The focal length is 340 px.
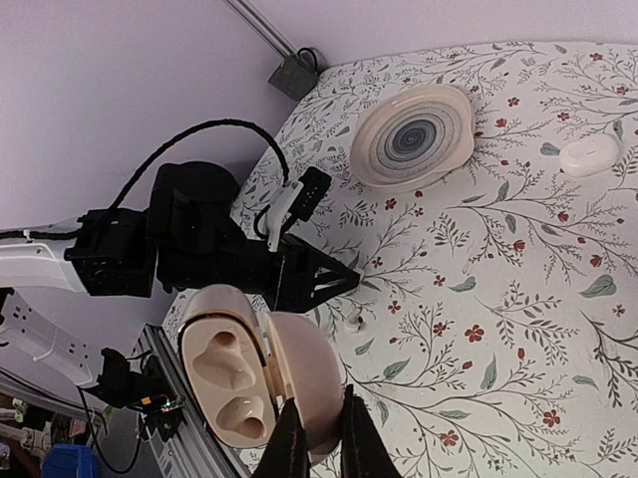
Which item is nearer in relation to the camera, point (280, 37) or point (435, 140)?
point (435, 140)

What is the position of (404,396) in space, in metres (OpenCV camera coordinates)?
(0.078, 0.149, 0.287)

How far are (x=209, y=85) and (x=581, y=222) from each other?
2.386 feet

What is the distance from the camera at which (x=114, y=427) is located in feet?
1.962

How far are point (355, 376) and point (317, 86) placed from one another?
63.9 cm

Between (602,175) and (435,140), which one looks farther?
(435,140)

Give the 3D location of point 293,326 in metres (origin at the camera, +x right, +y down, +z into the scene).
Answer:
(-0.007, 0.025, 0.092)

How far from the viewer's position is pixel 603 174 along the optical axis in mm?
249

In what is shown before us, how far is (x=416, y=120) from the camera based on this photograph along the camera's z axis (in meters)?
0.445

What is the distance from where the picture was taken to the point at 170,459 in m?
0.437

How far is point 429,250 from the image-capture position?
13.80 inches

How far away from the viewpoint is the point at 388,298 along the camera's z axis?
354 mm

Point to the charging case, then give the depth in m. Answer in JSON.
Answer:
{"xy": [304, 373], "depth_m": 0.082}

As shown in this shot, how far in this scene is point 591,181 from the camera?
256 mm

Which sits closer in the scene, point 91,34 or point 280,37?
point 91,34

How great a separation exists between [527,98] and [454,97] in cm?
10.4

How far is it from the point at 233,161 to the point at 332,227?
40.6cm

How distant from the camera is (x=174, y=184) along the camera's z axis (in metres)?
0.256
